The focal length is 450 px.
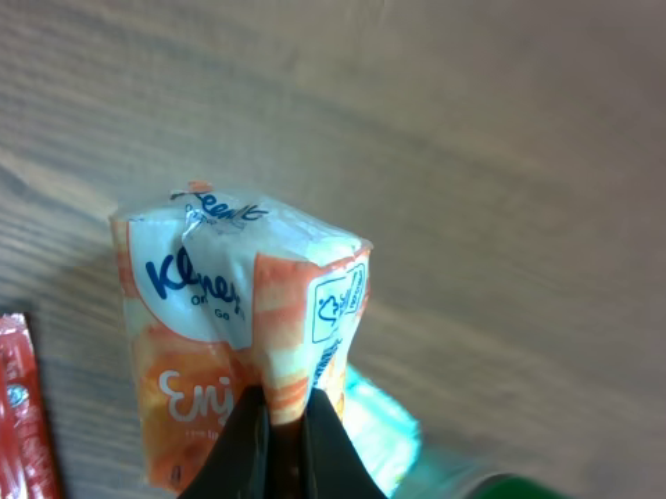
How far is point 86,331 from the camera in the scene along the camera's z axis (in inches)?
6.92

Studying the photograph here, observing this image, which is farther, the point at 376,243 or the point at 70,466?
the point at 376,243

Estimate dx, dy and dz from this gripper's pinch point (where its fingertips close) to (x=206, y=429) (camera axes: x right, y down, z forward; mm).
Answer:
(-21, 8, 9)

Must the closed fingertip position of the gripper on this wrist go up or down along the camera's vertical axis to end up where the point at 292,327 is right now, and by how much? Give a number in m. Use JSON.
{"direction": "up", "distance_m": 0.020}

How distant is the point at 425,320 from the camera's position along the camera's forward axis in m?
0.257

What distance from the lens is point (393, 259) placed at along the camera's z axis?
251 mm

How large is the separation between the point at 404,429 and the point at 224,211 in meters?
0.188

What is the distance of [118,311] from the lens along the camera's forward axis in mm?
182

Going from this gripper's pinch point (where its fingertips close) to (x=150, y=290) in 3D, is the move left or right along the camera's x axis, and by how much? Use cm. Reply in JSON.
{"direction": "left", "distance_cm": 3.2}

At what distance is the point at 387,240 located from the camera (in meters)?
0.250

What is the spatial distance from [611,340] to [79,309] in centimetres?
33.6

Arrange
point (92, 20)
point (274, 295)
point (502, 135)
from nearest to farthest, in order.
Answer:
point (274, 295) < point (92, 20) < point (502, 135)

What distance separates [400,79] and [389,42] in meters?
0.023

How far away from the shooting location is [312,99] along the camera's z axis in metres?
0.238

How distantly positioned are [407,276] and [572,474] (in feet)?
0.569

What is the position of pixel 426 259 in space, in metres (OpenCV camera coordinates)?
(0.052, 0.006, 0.262)

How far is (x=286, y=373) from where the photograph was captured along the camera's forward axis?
8.3 centimetres

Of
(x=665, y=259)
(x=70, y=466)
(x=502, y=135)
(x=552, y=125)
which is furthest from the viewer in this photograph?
(x=665, y=259)

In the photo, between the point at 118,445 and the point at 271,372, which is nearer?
the point at 271,372

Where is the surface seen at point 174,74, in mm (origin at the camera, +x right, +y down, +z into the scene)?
(-75, -83, 204)

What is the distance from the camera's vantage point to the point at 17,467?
0.156 meters

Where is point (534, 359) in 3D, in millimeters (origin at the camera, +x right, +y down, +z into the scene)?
(125, 69, 293)

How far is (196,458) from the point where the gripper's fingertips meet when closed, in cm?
3.1

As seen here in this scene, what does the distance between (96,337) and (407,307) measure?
6.17 inches

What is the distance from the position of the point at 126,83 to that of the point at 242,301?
15.7 centimetres

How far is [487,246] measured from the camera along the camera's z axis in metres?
0.285

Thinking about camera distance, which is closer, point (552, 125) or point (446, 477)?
point (446, 477)
